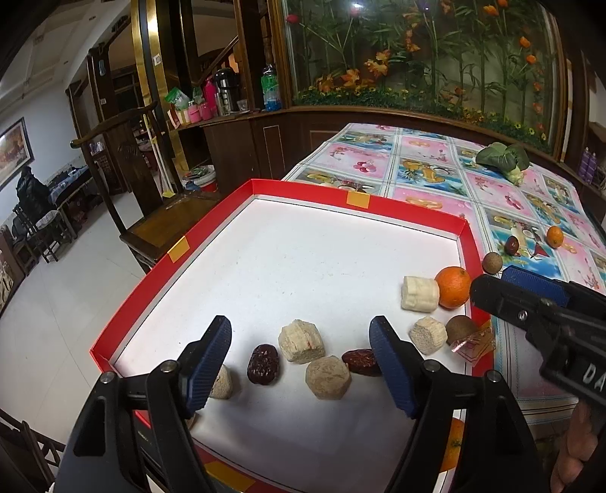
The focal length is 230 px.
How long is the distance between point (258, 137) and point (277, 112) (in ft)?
0.661

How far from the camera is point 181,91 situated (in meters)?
1.296

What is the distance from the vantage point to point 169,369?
6.7 cm

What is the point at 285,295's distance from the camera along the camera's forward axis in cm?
17.9

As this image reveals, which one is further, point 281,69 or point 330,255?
point 281,69

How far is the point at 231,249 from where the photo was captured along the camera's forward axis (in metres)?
0.221

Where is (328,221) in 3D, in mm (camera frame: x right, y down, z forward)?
(30, -37, 246)

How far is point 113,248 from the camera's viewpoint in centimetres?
164.3

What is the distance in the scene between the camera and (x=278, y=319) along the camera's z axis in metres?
0.164

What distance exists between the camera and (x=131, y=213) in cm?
211.0

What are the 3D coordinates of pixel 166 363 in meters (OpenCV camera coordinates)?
(-0.050, 0.039, 0.070)

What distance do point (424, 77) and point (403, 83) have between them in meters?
0.134

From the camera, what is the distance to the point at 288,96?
119.9 cm

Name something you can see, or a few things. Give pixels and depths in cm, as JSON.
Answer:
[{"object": "red-rimmed white tray", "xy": [303, 190], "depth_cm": 26.2}, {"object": "wooden chair", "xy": [152, 228], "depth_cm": 81.9}]

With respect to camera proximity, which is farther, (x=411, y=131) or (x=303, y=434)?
(x=411, y=131)

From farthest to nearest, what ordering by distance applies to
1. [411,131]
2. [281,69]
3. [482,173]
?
[281,69], [411,131], [482,173]

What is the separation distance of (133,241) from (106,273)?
3.711 ft

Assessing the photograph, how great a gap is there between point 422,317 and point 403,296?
0.023 metres
